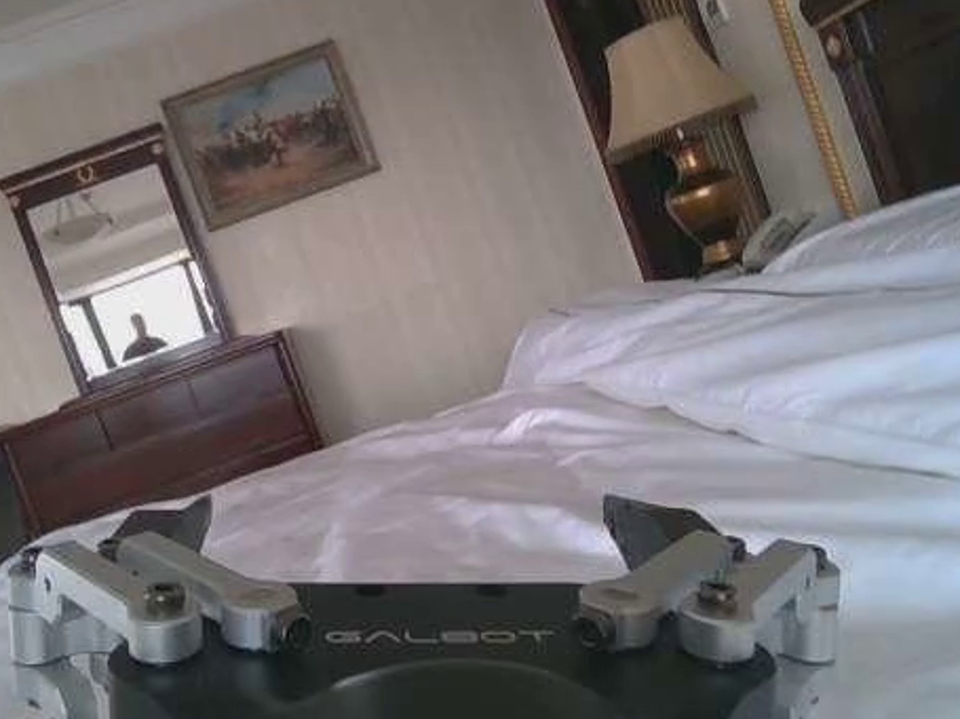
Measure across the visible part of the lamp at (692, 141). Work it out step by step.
Actual span ≈ 56.1 cm
Edges: (608, 47), (739, 193)
Span in pixels = √((739 − 608)² + (193 − 47)²) = 196 px
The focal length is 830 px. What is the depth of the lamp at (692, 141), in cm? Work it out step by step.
Distance = focal length × actual span / span in pixels = 830 × 56.1 / 196 = 237.6 cm
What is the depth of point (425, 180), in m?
3.626
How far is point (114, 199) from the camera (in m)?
3.519
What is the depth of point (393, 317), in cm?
362.5
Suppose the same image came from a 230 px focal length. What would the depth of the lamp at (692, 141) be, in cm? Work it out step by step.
Distance = focal length × actual span / span in pixels = 230 × 56.1 / 196 = 65.8 cm
